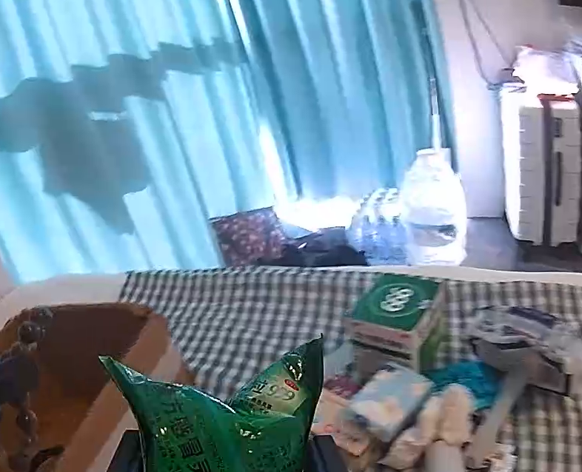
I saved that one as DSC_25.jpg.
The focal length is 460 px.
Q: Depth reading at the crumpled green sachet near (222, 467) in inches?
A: 4 inches
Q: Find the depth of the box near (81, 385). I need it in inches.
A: 21 inches
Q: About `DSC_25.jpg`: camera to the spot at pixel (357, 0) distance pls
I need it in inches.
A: 76 inches
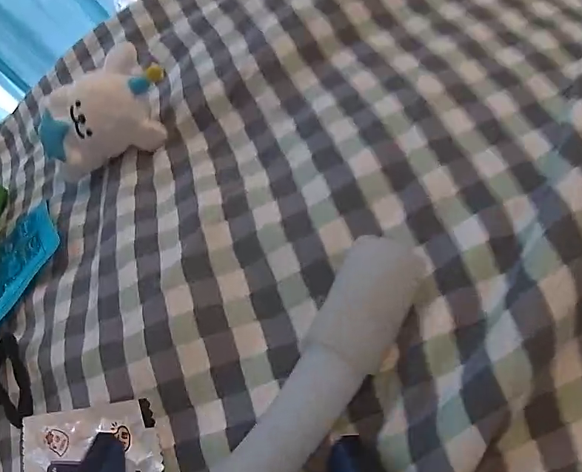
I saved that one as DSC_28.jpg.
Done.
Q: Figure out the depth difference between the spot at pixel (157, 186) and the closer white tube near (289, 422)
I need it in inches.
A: 3 inches
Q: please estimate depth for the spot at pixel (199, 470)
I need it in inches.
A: 5 inches
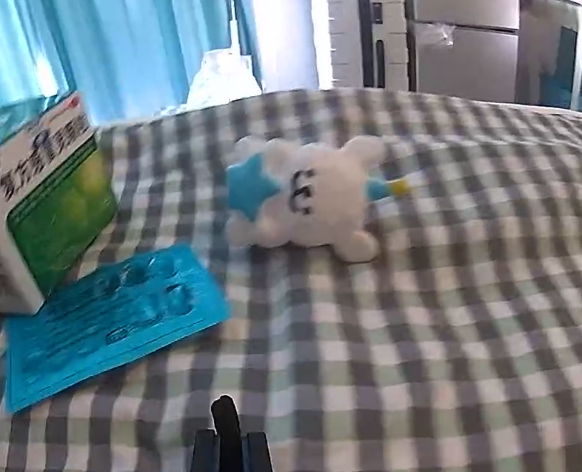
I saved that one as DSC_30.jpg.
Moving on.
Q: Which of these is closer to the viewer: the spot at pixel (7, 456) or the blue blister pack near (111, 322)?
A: the spot at pixel (7, 456)
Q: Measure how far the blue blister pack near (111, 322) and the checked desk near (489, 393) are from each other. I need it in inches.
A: 6 inches
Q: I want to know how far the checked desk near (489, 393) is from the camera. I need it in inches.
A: 6 inches
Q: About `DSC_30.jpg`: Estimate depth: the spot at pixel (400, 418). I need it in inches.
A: 5 inches
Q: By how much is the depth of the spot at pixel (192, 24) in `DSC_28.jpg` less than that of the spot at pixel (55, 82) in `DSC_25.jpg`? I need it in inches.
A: 32 inches
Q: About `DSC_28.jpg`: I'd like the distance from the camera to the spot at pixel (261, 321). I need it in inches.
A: 5 inches
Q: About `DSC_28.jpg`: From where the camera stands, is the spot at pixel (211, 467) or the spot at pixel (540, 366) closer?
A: the spot at pixel (540, 366)
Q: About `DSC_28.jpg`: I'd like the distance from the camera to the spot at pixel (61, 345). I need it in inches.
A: 6 inches
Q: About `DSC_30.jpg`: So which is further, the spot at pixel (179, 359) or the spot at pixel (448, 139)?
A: the spot at pixel (448, 139)
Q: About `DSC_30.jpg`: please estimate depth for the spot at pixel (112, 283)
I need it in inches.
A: 8 inches
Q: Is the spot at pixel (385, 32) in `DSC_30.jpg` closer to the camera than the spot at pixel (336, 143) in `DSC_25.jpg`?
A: yes
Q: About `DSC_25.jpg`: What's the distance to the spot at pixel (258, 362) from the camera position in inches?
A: 21 inches
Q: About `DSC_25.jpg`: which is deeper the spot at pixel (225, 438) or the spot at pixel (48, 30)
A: the spot at pixel (48, 30)
